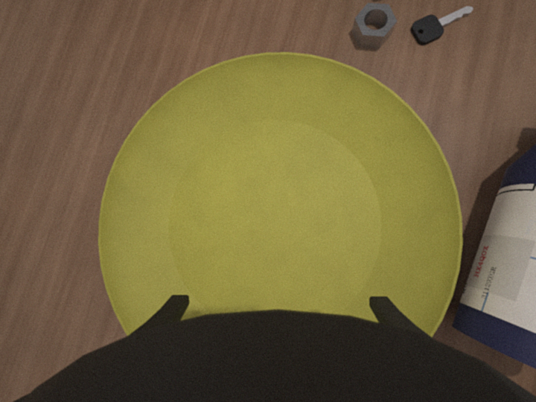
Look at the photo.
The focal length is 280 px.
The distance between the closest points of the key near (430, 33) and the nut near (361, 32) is 1.4cm.
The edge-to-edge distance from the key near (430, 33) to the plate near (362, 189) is 6.1cm.
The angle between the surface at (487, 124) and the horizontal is 0 deg.
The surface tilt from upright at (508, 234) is 22 deg.
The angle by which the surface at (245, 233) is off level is 0 deg.
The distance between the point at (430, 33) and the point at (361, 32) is 5.2cm.
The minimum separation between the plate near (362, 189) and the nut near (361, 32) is 3.6cm.
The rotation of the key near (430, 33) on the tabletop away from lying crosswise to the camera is 23 deg.
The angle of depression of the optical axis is 80 deg.
